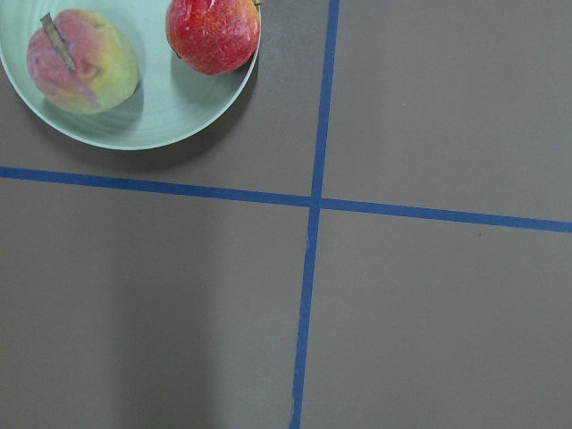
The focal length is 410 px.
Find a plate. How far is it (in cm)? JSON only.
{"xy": [177, 100], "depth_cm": 38.6}
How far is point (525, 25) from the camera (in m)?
0.42
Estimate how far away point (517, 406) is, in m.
0.41
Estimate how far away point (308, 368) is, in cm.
39.7
